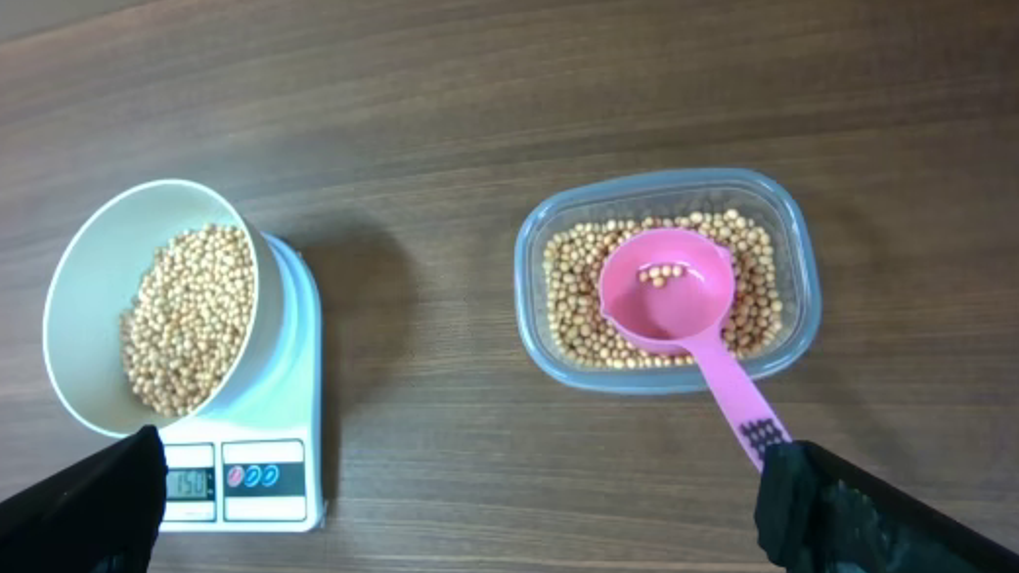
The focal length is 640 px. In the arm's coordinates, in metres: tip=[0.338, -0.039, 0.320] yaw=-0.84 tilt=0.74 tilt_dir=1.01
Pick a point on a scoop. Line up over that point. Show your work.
Scoop: pixel (667, 317)
Going straight down, the gripper lands at: (603, 432)
Gap right in the picture ~ 0.043 m
Gap up in the picture ~ 0.066 m
Picture right, in the arm's axes = (cos(yaw), sin(yaw)) = (cos(-0.84), sin(-0.84)) = (0.667, -0.745)
Picture up, in the arm's axes = (-sin(yaw), cos(yaw)) = (0.745, 0.667)
Move = gap right * picture right + gap up * picture up = 0.043 * (0.667, -0.745) + 0.066 * (0.745, 0.667) = (0.078, 0.012) m
New position = tip + move = (0.338, -0.039) + (0.078, 0.012) = (0.416, -0.027) m
Distance to move = sqrt(0.078**2 + 0.012**2) = 0.079 m
Lined up to begin with (within 0.02 m)? 0.079 >= 0.02, so no
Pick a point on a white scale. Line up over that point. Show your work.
White scale: pixel (241, 452)
Going straight down, the gripper lands at: (603, 432)
Gap right in the picture ~ -0.252 m
Gap up in the picture ~ -0.017 m
Picture right, in the arm's axes = (cos(yaw), sin(yaw)) = (cos(-0.84), sin(-0.84)) = (0.667, -0.745)
Picture up, in the arm's axes = (-sin(yaw), cos(yaw)) = (0.745, 0.667)
Move = gap right * picture right + gap up * picture up = -0.252 * (0.667, -0.745) + (-0.017) * (0.745, 0.667) = (-0.181, 0.176) m
New position = tip + move = (0.338, -0.039) + (-0.181, 0.176) = (0.157, 0.137) m
Distance to move = sqrt((-0.181)**2 + 0.176**2) = 0.252 m
Lined up to begin with (within 0.02 m)? 0.252 >= 0.02, so no
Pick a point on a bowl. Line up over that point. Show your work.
Bowl: pixel (163, 208)
Going straight down, the gripper lands at: (603, 432)
Gap right in the picture ~ -0.296 m
Gap up in the picture ~ 0.150 m
Picture right, in the arm's axes = (cos(yaw), sin(yaw)) = (cos(-0.84), sin(-0.84)) = (0.667, -0.745)
Picture up, in the arm's axes = (-sin(yaw), cos(yaw)) = (0.745, 0.667)
Move = gap right * picture right + gap up * picture up = -0.296 * (0.667, -0.745) + 0.150 * (0.745, 0.667) = (-0.086, 0.321) m
New position = tip + move = (0.338, -0.039) + (-0.086, 0.321) = (0.252, 0.282) m
Distance to move = sqrt((-0.086)**2 + 0.321**2) = 0.332 m
Lined up to begin with (within 0.02 m)? 0.332 >= 0.02, so no
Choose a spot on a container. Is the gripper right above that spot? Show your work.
Container: pixel (667, 192)
Going straight down, the gripper lands at: (603, 432)
Gap right in the picture ~ 0.047 m
Gap up in the picture ~ 0.135 m
Picture right, in the arm's axes = (cos(yaw), sin(yaw)) = (cos(-0.84), sin(-0.84)) = (0.667, -0.745)
Picture up, in the arm's axes = (-sin(yaw), cos(yaw)) = (0.745, 0.667)
Move = gap right * picture right + gap up * picture up = 0.047 * (0.667, -0.745) + 0.135 * (0.745, 0.667) = (0.132, 0.055) m
New position = tip + move = (0.338, -0.039) + (0.132, 0.055) = (0.470, 0.016) m
Distance to move = sqrt(0.132**2 + 0.055**2) = 0.143 m
Lined up (within 0.02 m)? 0.143 >= 0.02, so no
